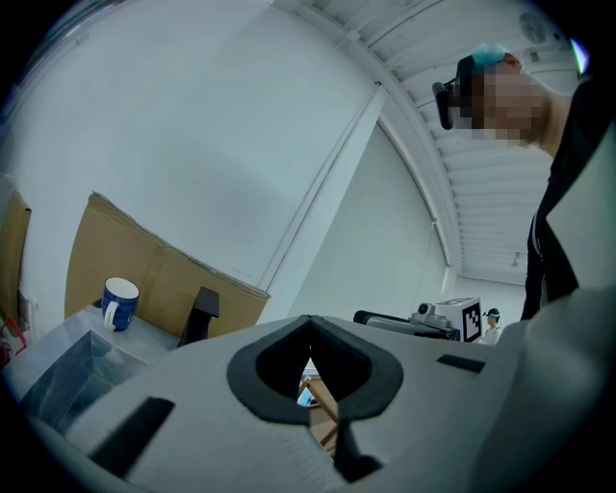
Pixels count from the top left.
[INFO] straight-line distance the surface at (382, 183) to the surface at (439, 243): 200.1 cm
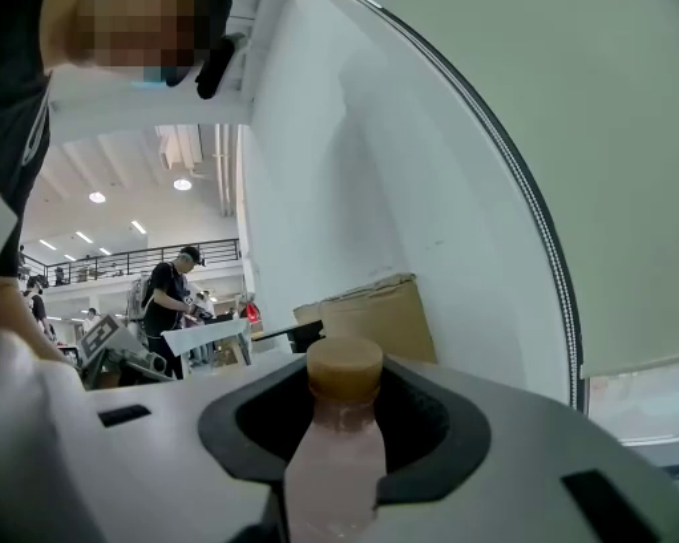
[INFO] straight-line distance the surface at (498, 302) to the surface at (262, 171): 140.0 cm
